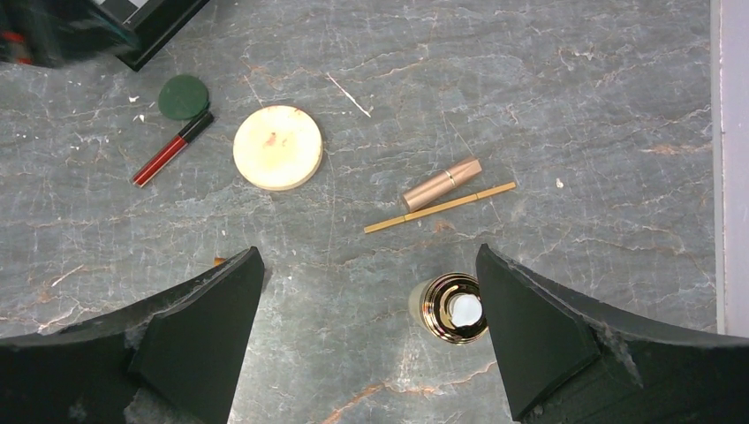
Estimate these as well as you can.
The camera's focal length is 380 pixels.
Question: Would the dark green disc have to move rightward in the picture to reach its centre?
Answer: Yes.

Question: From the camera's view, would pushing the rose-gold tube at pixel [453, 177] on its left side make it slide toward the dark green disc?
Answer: No.

